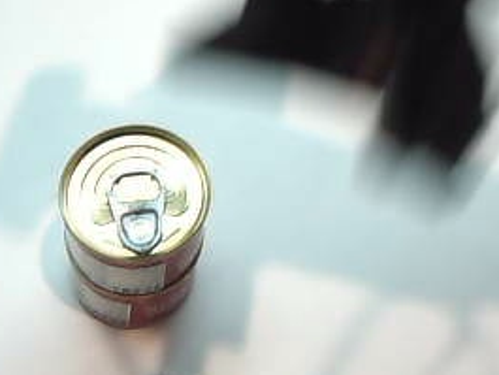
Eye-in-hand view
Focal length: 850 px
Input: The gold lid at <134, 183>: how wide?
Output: 54 millimetres.
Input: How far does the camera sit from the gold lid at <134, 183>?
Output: 318 millimetres.
